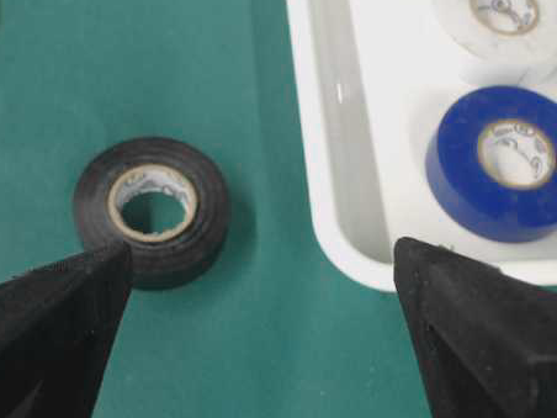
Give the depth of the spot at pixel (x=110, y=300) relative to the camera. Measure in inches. 5.5 inches
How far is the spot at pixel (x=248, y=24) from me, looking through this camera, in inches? 16.3 inches
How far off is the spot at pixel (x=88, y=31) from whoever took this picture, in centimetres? 40.1 centimetres
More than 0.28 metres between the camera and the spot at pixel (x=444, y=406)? no
